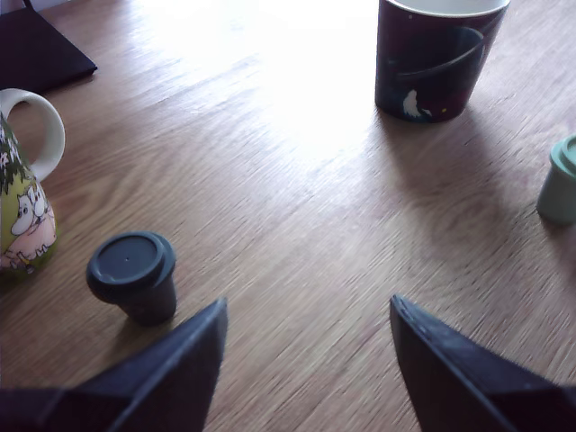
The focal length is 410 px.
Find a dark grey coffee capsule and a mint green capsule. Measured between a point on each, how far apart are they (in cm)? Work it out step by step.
Dark grey coffee capsule: at (133, 274), depth: about 16.8 cm
Mint green capsule: at (560, 180), depth: about 21.5 cm
Gap across the image: about 21.0 cm
Depth gap = 21.5 - 16.8 = 4.7 cm
Total distance = sqrt(gap across the image^2 + depth gap^2) = sqrt(21.0^2 + 4.7^2) = 21.5 cm
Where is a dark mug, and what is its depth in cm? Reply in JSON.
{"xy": [436, 53], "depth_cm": 25.5}
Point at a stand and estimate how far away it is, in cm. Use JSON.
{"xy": [37, 53], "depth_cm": 38.1}
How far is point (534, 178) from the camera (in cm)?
25.7
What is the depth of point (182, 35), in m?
0.410
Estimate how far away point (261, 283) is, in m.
0.212
